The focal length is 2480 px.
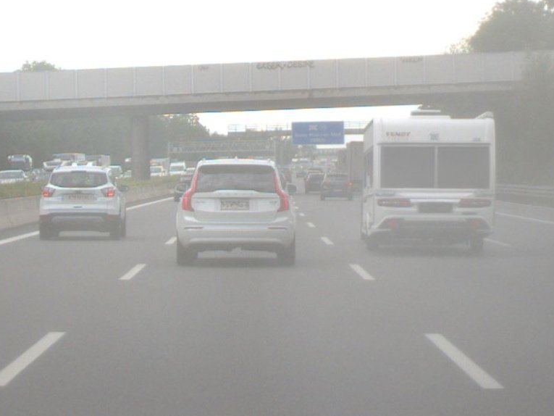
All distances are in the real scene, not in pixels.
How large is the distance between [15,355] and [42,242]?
35.3 meters

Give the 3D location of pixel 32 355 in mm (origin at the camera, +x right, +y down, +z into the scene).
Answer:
(-2092, 1250, 21234)

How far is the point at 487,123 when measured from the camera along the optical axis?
44740 mm

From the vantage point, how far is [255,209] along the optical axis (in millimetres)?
38312

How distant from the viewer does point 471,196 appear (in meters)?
44.4

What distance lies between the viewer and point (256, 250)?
3842 cm

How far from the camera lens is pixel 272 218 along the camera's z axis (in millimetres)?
38367

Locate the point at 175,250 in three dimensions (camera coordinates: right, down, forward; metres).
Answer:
(-1.57, 0.65, 38.48)

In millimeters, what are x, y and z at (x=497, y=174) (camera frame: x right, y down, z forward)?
(3958, -600, 44598)

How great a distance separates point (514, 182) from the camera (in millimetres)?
44402

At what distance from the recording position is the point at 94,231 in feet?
178

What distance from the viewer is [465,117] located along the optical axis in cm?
4581

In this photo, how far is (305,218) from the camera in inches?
1515
